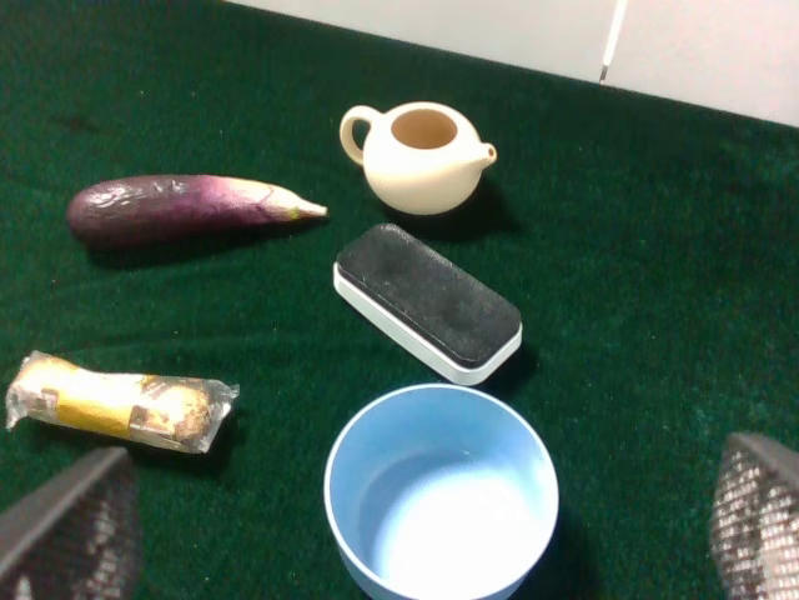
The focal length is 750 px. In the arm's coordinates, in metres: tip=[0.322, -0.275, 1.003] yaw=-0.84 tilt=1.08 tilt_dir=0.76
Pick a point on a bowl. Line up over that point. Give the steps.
Bowl: at (442, 481)
Where the gripper would land: below the picture
Error right in the picture: about 0.007 m
Error up in the picture: about 0.138 m
Picture right, in the arm's axes = (cos(yaw), sin(yaw)) = (cos(-0.84), sin(-0.84)) = (0.667, -0.745)
Picture up, in the arm's axes = (-sin(yaw), cos(yaw)) = (0.745, 0.667)
Move = error right * picture right + error up * picture up = 0.007 * (0.667, -0.745) + 0.138 * (0.745, 0.667) = (0.107, 0.087) m
Goal = tip + move = (0.322, -0.275) + (0.107, 0.087) = (0.429, -0.188) m
Length of the move = sqrt(0.107^2 + 0.087^2) = 0.138 m
Lined up before the move (within 0.02 m)? 0.138 >= 0.02, so no
